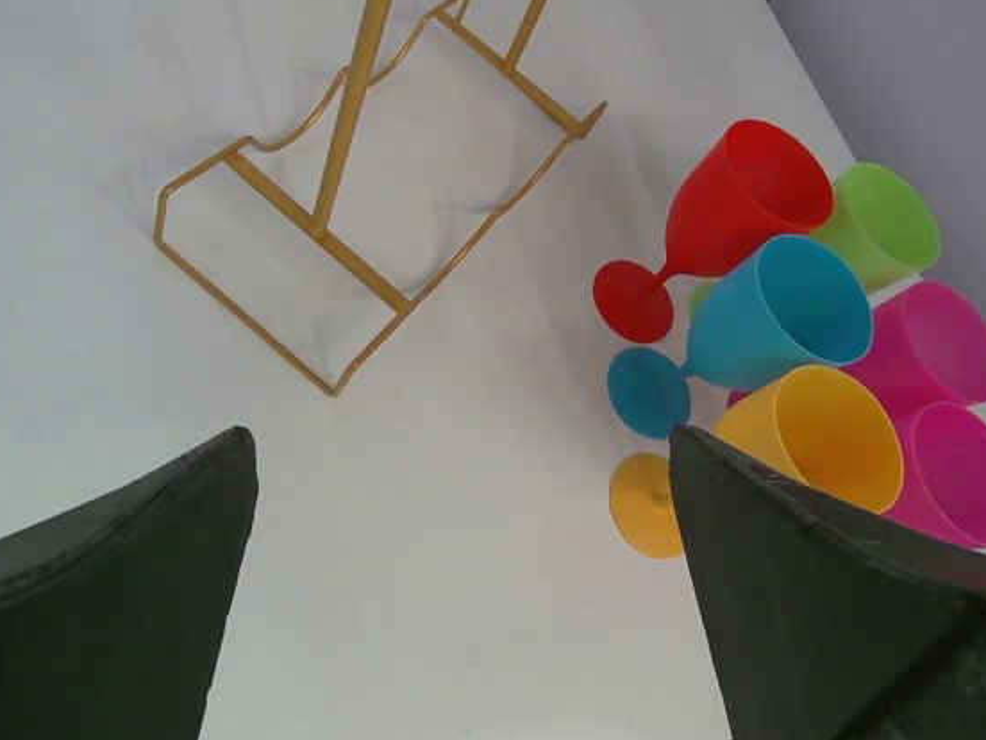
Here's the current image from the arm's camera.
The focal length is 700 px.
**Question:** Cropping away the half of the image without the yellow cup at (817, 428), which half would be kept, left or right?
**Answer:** Right

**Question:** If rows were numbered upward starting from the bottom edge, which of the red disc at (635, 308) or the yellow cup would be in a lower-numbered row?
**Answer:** The yellow cup

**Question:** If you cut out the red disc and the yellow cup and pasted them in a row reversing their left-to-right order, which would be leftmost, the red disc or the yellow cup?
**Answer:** The yellow cup

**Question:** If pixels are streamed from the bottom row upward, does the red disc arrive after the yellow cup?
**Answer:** Yes

